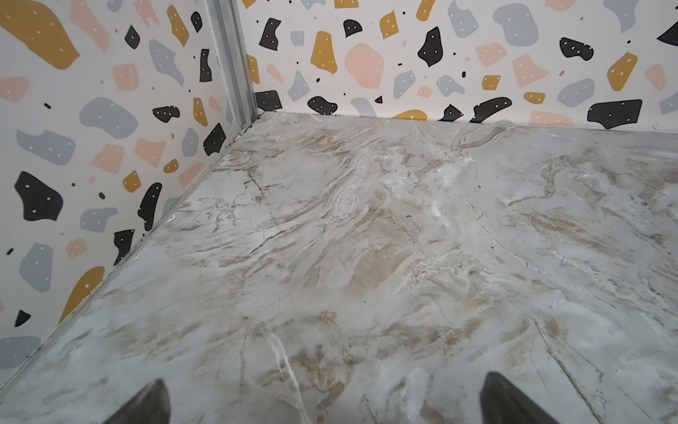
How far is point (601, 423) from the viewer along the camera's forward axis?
0.174 m

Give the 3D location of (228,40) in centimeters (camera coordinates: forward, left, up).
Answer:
(46.1, 16.4, 23.6)

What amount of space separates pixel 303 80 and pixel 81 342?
41.6 cm

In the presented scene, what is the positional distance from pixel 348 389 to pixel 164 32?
410 mm

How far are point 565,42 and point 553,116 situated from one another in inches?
3.45

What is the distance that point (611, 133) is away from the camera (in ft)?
1.320

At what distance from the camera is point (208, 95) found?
454 millimetres

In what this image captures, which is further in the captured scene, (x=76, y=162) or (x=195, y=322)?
(x=76, y=162)

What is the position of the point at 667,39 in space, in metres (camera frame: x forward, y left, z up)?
(0.386, -0.375, 0.184)

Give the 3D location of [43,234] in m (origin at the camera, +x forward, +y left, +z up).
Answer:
(0.261, 0.258, -0.018)

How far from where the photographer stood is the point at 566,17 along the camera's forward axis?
0.392 meters

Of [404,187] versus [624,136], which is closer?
[404,187]

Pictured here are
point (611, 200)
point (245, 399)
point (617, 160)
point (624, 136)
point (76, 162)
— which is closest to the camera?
point (245, 399)

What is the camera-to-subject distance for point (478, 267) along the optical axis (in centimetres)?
25.4

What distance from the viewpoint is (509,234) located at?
0.918ft

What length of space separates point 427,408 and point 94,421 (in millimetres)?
196

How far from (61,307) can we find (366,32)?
18.06 inches

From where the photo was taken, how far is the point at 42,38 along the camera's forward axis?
25.2 cm

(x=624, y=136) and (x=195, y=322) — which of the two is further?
(x=624, y=136)

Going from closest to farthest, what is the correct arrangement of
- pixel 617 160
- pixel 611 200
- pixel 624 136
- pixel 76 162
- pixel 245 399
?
pixel 245 399 → pixel 76 162 → pixel 611 200 → pixel 617 160 → pixel 624 136

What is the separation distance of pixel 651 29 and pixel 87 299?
2.207 ft

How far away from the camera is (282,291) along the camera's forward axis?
0.243 m

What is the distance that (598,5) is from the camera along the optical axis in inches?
14.97
